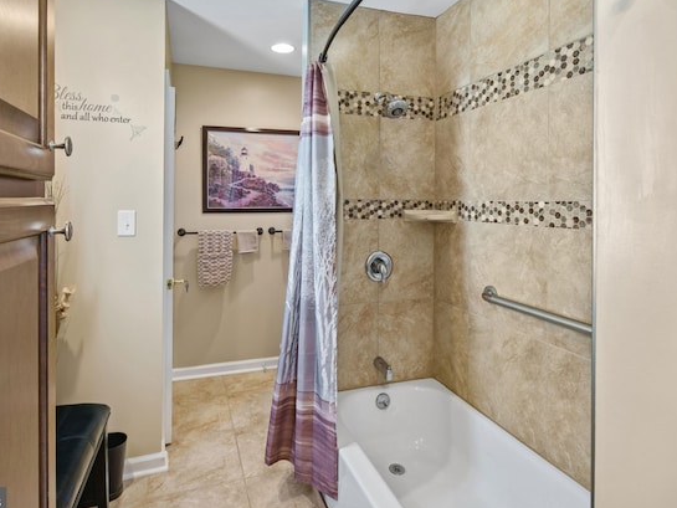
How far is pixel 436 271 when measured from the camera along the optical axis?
231cm

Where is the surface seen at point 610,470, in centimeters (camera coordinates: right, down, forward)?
(37, 30, 58)

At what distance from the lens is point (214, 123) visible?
125 inches

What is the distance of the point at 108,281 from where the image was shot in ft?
6.60

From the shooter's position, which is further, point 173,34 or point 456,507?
point 173,34

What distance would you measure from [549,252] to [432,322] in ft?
2.91

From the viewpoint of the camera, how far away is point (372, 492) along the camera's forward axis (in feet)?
4.59

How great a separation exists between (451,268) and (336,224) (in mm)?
720

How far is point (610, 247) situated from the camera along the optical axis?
1.87ft

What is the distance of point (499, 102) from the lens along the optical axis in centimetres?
181

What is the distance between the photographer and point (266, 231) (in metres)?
3.40

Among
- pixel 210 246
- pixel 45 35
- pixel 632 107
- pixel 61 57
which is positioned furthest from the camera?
pixel 210 246

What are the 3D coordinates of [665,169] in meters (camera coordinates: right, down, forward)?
(0.39, -0.10, 0.51)

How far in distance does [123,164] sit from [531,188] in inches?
75.5

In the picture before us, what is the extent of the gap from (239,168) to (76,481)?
248 centimetres

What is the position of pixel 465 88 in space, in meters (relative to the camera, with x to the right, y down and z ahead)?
(0.62, -0.82, 2.02)

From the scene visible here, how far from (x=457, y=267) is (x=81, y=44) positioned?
2.18 m

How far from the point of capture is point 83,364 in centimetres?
199

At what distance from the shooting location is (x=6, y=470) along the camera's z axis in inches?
21.4

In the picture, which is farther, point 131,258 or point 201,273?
point 201,273

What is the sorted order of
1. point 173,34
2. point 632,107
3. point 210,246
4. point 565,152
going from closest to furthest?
point 632,107
point 565,152
point 173,34
point 210,246

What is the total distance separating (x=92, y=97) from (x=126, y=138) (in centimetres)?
24

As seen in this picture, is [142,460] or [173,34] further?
[173,34]
